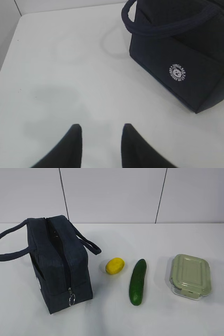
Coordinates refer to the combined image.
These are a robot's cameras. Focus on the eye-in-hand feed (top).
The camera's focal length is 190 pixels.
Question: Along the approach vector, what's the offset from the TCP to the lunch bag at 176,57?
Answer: around 9.5 inches

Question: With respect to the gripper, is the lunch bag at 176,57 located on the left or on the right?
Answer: right

